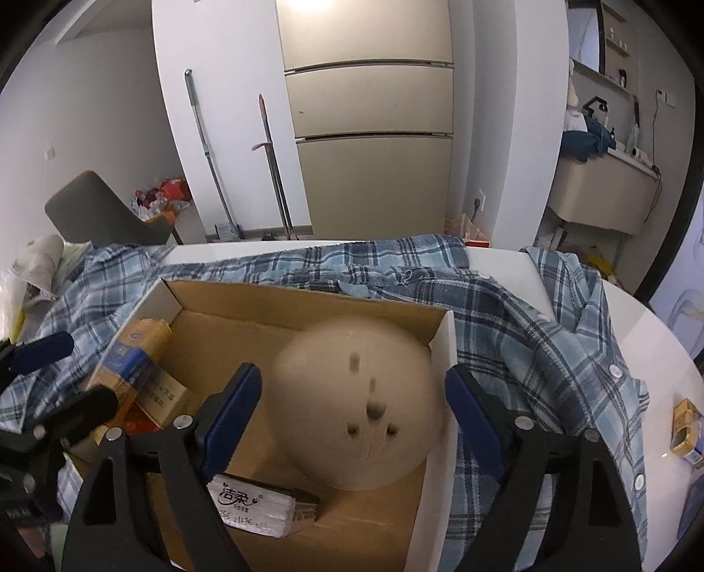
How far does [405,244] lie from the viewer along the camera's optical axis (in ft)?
0.910

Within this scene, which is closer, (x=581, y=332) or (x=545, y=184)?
(x=581, y=332)

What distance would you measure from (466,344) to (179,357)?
0.753 feet

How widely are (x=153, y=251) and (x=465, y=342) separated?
400 millimetres

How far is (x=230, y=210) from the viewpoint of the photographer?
156.5cm

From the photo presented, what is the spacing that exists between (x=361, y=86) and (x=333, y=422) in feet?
2.880

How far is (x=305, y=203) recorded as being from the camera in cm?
150.3

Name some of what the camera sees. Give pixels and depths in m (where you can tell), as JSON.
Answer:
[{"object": "grey chair", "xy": [101, 211]}, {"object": "white tissue packet", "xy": [255, 506], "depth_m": 0.070}, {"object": "small yellow pack", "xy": [687, 429]}, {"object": "box", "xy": [308, 308], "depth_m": 0.184}, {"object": "shirt", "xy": [550, 335], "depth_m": 0.136}]

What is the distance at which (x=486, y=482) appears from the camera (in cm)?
11.5

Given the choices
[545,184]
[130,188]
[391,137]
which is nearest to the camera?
[391,137]

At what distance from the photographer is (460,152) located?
1.211m

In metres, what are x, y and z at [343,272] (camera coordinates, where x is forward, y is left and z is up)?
(0.239, 0.006, 0.019)

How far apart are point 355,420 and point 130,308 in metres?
0.298

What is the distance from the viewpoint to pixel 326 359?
104 millimetres

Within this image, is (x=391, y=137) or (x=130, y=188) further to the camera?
(x=130, y=188)

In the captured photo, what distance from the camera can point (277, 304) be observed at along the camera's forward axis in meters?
0.189

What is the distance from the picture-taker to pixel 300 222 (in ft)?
5.270

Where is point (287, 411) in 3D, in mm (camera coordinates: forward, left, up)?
(95, 24, -45)
